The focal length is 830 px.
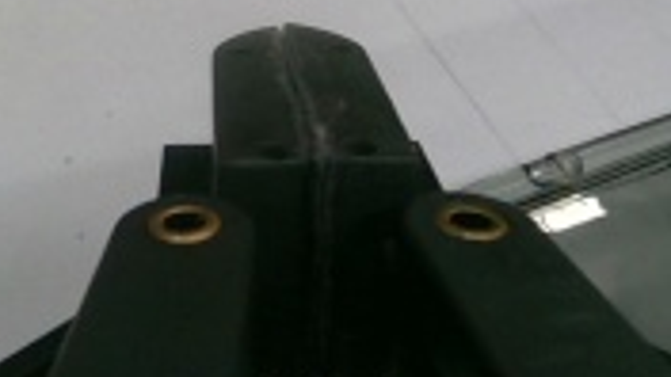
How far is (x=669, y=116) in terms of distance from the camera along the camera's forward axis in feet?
0.64

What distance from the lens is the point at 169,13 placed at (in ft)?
0.57

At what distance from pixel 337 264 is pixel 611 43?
0.14m

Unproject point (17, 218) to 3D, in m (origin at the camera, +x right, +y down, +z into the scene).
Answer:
(-0.056, 0.005, 0.139)

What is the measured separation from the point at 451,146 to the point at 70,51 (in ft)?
0.26

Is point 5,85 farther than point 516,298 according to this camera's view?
Yes

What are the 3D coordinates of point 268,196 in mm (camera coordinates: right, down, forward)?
(-7, 1, 86)

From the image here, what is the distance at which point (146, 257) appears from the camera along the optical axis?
72mm

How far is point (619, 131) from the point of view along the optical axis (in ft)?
0.61

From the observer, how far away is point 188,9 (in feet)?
0.58

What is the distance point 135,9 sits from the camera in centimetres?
17.2

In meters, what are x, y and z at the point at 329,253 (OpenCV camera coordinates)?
(-0.001, 0.007, 0.087)

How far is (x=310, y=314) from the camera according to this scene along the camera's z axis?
88 mm

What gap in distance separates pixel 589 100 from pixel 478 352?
0.14 meters

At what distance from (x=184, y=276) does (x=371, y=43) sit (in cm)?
12.3

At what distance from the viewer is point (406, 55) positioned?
0.18m

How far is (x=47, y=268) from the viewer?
136 millimetres

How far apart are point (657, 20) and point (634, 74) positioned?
22mm
